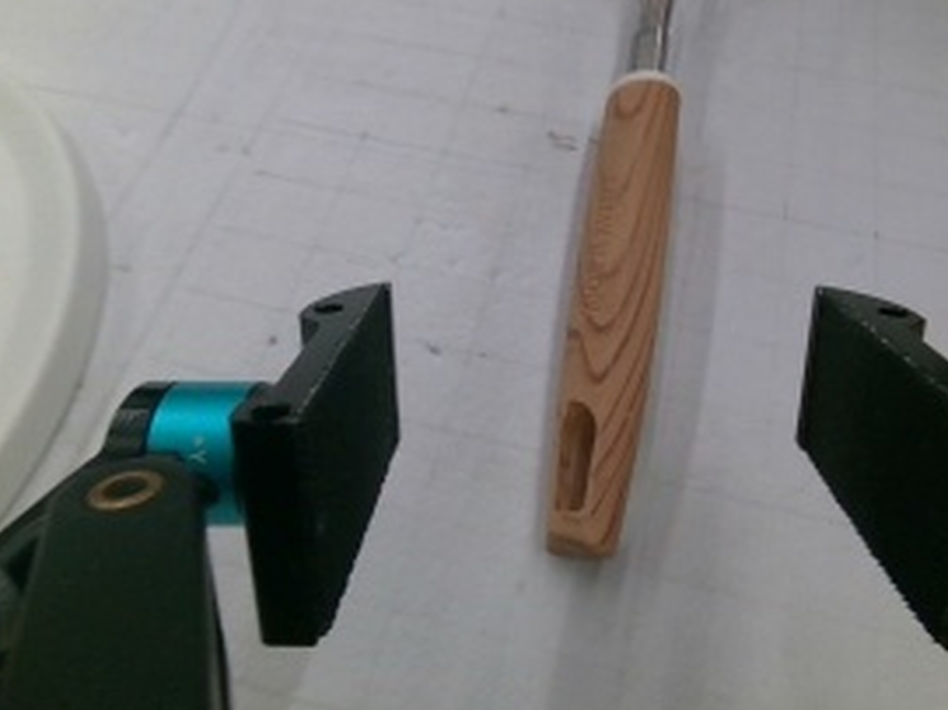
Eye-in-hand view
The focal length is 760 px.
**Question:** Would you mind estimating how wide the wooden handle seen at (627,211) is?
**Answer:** 1.9 cm

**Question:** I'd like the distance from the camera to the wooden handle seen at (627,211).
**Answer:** 17.9 cm

